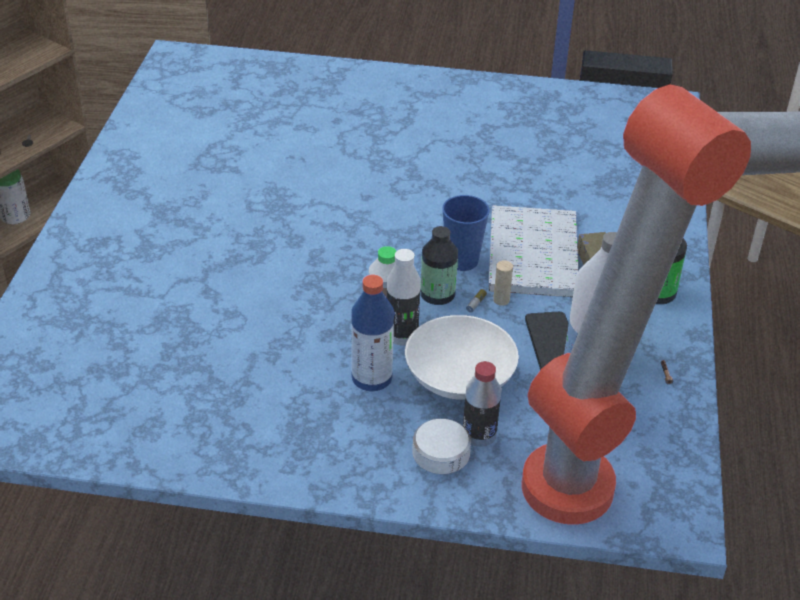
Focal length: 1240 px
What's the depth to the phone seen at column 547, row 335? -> The camera is 2.03 m from the phone seen at column 547, row 335.
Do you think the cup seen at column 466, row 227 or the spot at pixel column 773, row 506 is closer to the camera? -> The nearer one is the cup seen at column 466, row 227.
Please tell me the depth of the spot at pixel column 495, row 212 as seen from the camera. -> The spot at pixel column 495, row 212 sits about 2.26 m away.
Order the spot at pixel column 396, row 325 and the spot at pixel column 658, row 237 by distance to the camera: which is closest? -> The spot at pixel column 658, row 237 is closer to the camera.
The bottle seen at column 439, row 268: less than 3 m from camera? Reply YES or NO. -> YES.
